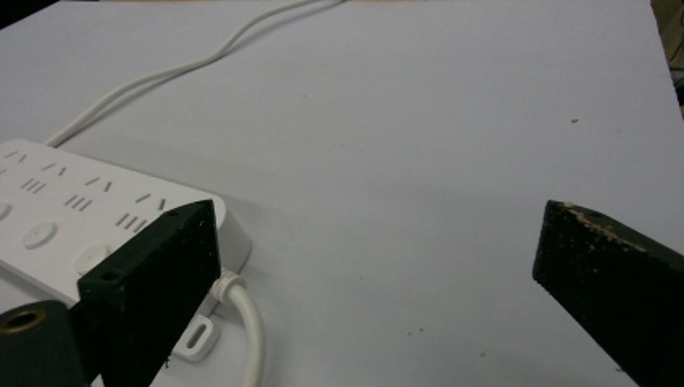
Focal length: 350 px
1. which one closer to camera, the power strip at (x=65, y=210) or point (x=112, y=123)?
power strip at (x=65, y=210)
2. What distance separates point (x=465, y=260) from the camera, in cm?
16.0
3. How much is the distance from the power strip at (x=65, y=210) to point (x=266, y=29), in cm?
28.5
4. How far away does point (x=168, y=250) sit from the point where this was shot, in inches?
2.9
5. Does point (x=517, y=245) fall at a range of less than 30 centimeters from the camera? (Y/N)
Y.
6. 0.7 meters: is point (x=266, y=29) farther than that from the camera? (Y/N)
N.
